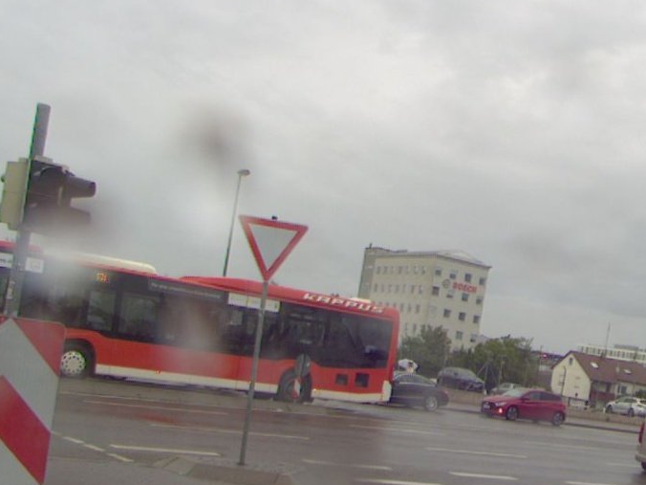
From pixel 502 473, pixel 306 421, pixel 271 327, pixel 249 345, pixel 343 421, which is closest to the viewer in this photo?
pixel 502 473

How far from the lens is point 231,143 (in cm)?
1162

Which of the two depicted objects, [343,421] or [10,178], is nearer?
[10,178]

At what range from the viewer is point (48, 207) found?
8815 millimetres

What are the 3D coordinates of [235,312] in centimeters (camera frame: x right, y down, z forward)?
(-227, 184, 2617)

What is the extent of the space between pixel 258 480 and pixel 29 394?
6738 millimetres

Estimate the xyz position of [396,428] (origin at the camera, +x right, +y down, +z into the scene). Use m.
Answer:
(1.88, 4.65, 24.46)

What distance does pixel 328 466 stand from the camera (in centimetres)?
1422

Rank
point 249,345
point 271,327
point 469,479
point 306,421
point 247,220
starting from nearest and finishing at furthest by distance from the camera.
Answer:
point 247,220 < point 469,479 < point 306,421 < point 249,345 < point 271,327

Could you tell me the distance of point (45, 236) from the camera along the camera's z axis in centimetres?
906

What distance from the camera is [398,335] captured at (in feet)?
94.4

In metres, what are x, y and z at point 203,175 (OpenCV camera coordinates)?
(-1.35, -0.72, 11.70)

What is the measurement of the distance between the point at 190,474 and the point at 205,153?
359 centimetres

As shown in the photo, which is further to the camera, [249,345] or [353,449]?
[249,345]

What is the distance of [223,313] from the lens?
25894 millimetres

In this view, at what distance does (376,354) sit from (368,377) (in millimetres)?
721

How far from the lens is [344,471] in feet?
45.7

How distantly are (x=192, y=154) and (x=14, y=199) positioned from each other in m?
2.79

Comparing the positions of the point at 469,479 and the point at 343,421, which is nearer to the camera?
the point at 469,479

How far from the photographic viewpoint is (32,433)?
14.9ft

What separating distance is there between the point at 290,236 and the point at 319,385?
16162mm

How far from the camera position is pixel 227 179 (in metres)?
11.6

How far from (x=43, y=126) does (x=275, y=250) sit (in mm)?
3343
